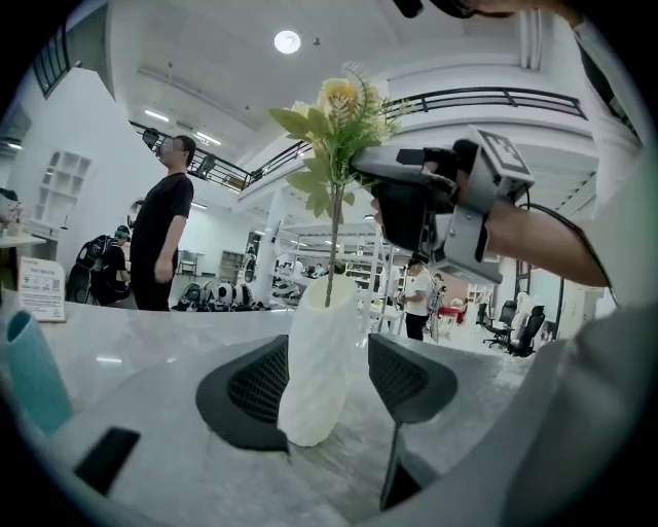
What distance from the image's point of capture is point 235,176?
445.3 cm

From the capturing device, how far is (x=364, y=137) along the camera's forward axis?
14.1 centimetres

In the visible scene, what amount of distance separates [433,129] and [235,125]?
7052mm

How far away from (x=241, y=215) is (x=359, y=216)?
14.339ft

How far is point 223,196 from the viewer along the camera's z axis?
400.2cm

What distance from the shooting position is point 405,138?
1.439m

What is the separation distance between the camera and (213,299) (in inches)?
81.76

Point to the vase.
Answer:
(321, 360)

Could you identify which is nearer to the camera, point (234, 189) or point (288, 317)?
point (288, 317)

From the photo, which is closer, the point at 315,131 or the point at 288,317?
the point at 315,131

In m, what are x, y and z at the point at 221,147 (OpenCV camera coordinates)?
(-5.001, -5.135, 5.441)

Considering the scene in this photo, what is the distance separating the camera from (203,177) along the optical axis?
11.866 ft

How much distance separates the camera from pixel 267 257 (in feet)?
8.930

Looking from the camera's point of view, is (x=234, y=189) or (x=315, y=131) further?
(x=234, y=189)

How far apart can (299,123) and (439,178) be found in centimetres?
15.1

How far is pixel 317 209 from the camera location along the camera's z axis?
203mm

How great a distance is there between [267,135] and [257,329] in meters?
6.586

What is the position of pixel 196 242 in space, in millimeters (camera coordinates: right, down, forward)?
(-4277, -504, 4118)
